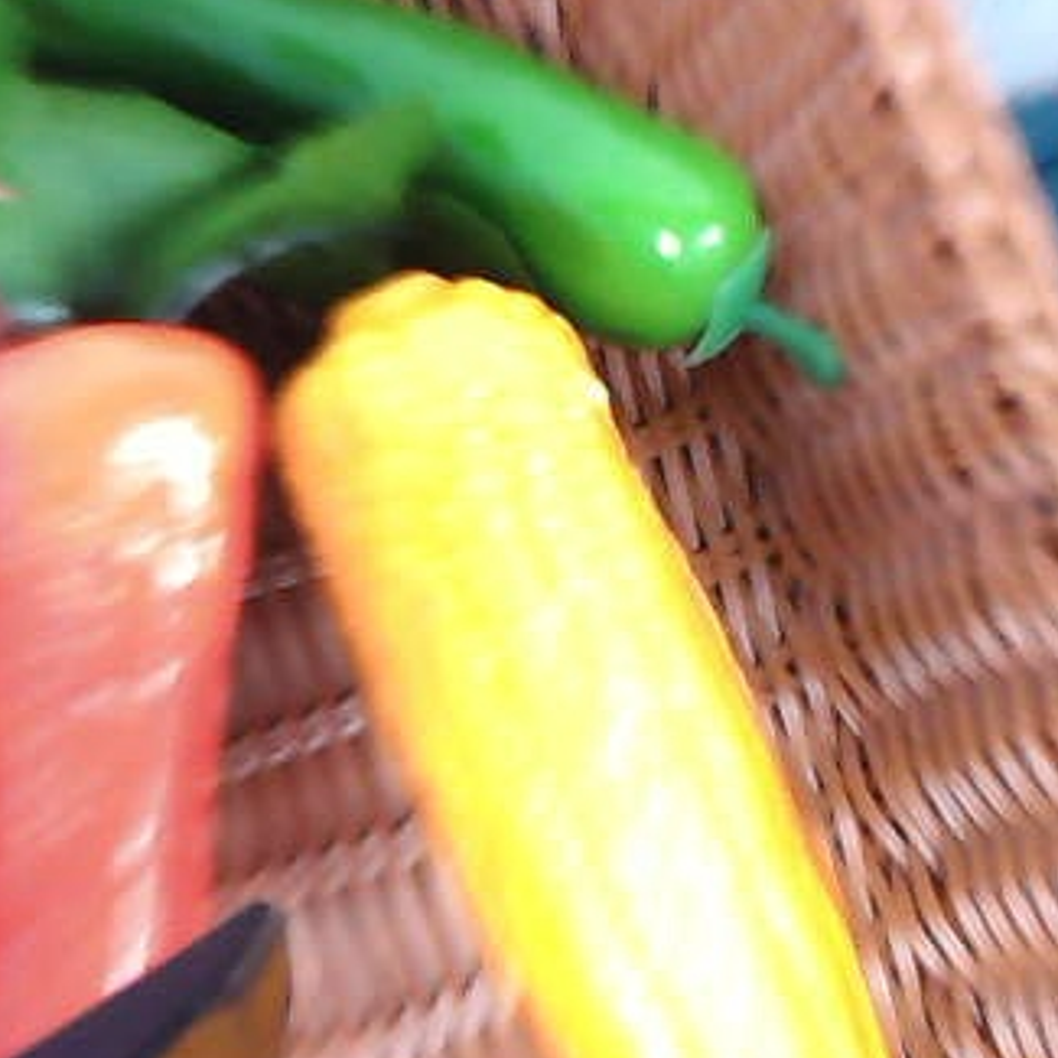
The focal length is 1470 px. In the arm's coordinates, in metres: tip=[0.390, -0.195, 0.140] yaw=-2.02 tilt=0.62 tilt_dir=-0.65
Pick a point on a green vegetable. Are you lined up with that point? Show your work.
Green vegetable: pixel (405, 141)
Where the gripper would land, going straight down: (630, 945)
Offset right in the picture ~ -0.031 m
Offset up in the picture ~ 0.110 m
Picture right, in the arm's axes = (cos(yaw), sin(yaw)) = (cos(-2.02), sin(-2.02)) = (-0.434, -0.901)
Picture up, in the arm's axes = (-sin(yaw), cos(yaw)) = (0.901, -0.434)
Move = offset right * picture right + offset up * picture up = -0.031 * (-0.434, -0.901) + 0.110 * (0.901, -0.434) = (0.113, -0.020) m
New position = tip + move = (0.390, -0.195) + (0.113, -0.020) = (0.503, -0.215) m
Distance to move = sqrt(0.113**2 + (-0.020)**2) = 0.115 m
Lined up (within 0.02 m)? 0.115 >= 0.02, so no
